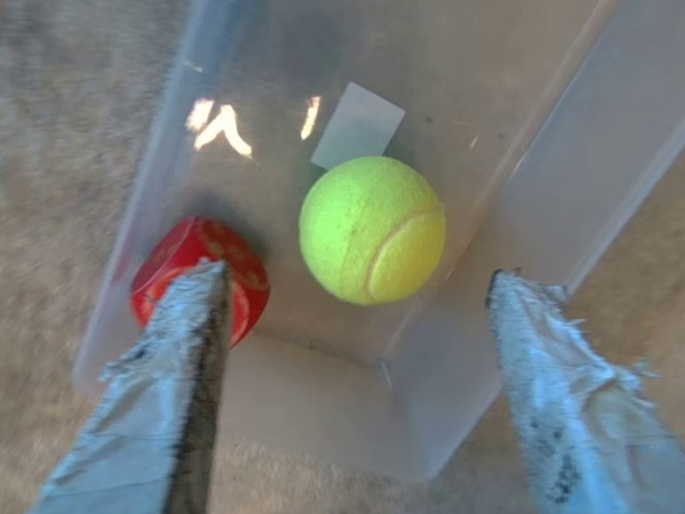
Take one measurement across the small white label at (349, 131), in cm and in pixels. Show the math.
Actual size: about 3.1 cm
Opposite edges: (329, 121), (385, 150)
Size in the image = sqrt((385 - 329)^2 + (150 - 121)^2) = 63 px
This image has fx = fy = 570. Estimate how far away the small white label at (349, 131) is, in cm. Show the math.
Depth = focal length * actual size / size in the image = 570 * 3.1 / 63 = 28.0 cm
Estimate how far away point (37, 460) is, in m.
0.35
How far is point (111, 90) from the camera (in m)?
0.25
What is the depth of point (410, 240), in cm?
23.0
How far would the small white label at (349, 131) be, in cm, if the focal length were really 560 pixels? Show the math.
Depth = focal length * actual size / size in the image = 560 * 3.1 / 63 = 27.6 cm
